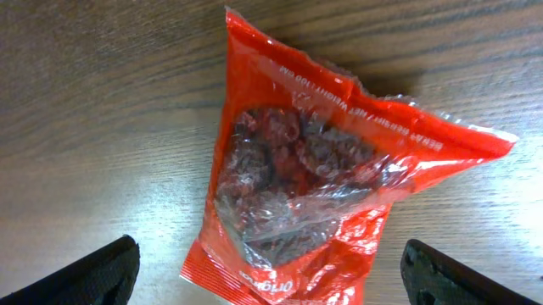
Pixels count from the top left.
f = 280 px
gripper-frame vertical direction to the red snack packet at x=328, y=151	up
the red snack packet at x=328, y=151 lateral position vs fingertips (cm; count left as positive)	-2
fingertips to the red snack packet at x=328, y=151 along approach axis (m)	0.02
